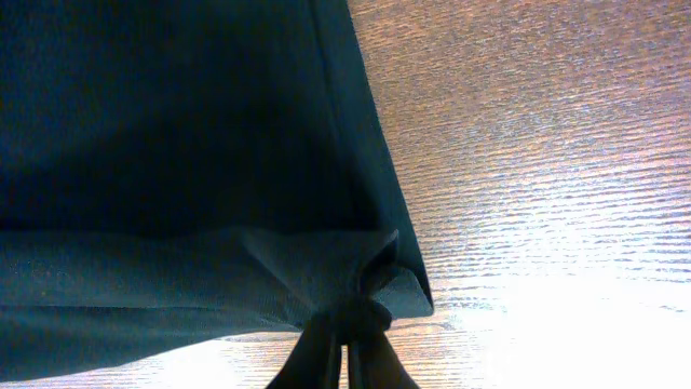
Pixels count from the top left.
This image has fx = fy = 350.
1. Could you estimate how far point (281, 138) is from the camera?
Maybe 0.163 meters.
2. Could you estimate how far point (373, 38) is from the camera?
Maybe 0.148 meters.
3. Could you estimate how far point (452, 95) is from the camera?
Maybe 0.147 meters.
